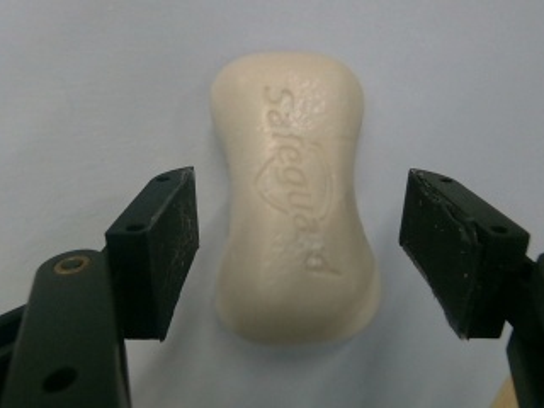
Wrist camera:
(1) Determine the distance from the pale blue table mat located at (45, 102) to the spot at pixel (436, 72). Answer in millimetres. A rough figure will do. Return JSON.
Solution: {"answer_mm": 156}
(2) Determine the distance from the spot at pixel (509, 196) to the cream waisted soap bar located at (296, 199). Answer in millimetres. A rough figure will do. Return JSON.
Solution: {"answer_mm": 100}
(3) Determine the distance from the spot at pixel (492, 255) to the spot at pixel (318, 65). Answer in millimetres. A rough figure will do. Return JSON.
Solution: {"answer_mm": 75}
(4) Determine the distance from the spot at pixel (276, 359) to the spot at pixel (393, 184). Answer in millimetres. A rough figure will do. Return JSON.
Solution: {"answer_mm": 79}
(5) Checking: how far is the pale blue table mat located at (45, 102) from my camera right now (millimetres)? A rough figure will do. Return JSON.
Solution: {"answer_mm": 136}
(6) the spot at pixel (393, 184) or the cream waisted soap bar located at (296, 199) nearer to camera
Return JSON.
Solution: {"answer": "cream waisted soap bar located at (296, 199)"}
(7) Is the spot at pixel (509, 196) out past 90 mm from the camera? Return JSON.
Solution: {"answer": true}
